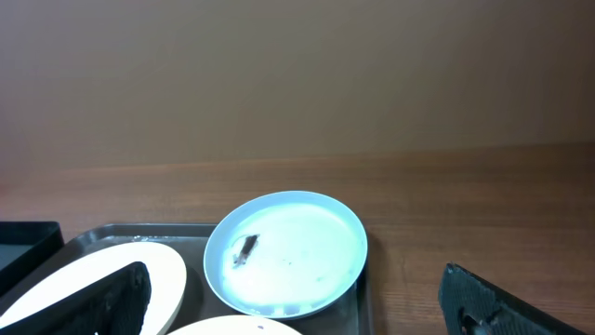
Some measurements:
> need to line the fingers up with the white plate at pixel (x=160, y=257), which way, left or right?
The white plate at pixel (x=160, y=257)? left.
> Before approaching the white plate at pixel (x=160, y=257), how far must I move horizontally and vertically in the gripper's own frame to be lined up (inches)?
Move 6.5 in left and 7.1 in down.
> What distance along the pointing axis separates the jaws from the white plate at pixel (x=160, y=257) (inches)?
8.4 in along the approach axis.
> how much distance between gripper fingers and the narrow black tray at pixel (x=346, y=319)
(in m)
0.221 m in a straight line.
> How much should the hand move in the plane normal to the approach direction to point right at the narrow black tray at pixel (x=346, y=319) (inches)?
You'd move 1.9 in right and 6.9 in down.
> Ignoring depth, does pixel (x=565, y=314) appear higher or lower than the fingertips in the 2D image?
Pixel (x=565, y=314) is lower in the 2D image.
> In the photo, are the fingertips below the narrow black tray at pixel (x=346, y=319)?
No.
